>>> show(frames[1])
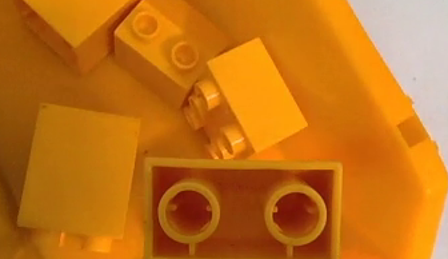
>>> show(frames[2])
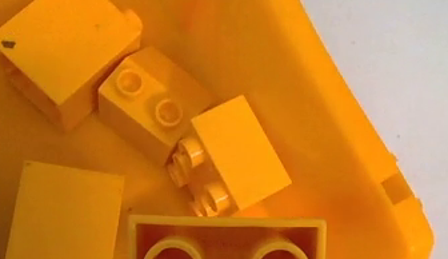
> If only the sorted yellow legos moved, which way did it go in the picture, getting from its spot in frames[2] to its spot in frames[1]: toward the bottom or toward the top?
toward the top
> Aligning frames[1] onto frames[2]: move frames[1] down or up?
down
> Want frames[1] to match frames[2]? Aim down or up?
up
